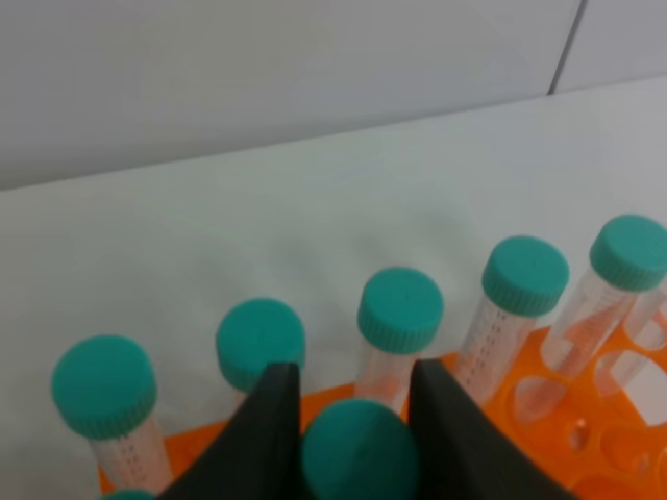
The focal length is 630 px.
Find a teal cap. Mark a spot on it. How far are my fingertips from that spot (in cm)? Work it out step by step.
Where the fingertips would meet: at (356, 408), depth ≈ 12.4 cm
Teal cap: at (360, 450), depth ≈ 10.1 cm
Ahead = object depth − fingertip depth = 10.1 − 12.4 = -2.3 cm
Right of the fingertips ≈ 0.0 cm
Down from the fingertips ≈ 0.1 cm
Straight-line distance = √(ahead² + right² + down²) = √((-2.3)² + 0.0² + 0.1²) = 2.3 cm
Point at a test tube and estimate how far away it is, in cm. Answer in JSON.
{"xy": [102, 382], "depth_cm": 12.9}
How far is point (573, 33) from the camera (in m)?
0.38
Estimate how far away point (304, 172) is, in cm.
33.6
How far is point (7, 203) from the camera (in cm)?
30.9
